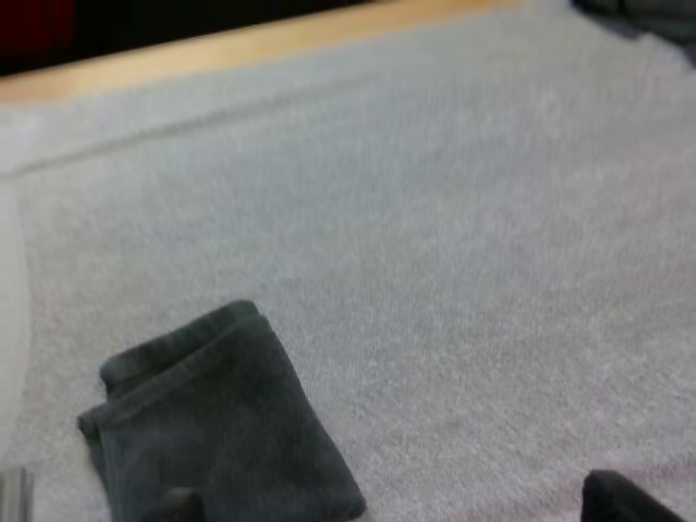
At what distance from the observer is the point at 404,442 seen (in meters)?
0.379

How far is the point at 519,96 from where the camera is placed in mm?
515

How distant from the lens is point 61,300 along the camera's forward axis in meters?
0.442

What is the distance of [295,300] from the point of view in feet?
1.427

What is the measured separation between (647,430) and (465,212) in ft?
0.590

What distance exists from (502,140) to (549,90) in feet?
0.206

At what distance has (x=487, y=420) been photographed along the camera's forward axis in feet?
1.261

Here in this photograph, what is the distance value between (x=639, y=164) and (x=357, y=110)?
21.2cm

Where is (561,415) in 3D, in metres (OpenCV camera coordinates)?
(0.117, 0.083, 0.385)

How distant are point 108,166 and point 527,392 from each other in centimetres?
34.5

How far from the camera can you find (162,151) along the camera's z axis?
0.510 metres

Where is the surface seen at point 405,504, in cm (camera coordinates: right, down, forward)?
(2.5, 12.6, 36.2)

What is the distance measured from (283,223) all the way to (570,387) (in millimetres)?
219

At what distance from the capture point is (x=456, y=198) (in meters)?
0.470

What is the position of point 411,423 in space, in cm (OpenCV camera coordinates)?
(3.0, 8.8, 38.5)

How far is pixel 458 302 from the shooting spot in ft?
1.400

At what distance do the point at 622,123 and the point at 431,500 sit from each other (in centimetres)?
31.4

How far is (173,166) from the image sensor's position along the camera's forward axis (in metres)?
0.502
